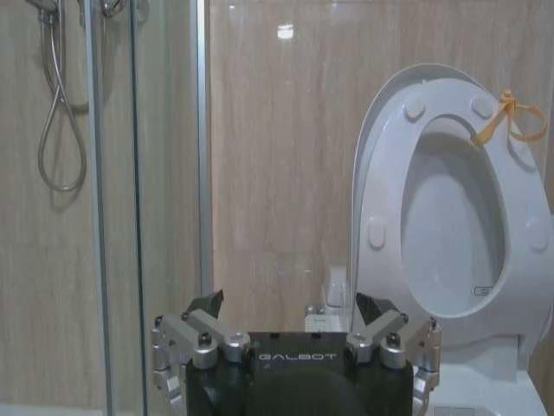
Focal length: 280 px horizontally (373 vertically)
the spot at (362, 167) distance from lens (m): 0.59
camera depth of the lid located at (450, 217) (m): 0.62
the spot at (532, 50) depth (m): 0.77
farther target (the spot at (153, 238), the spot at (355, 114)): spot at (355, 114)
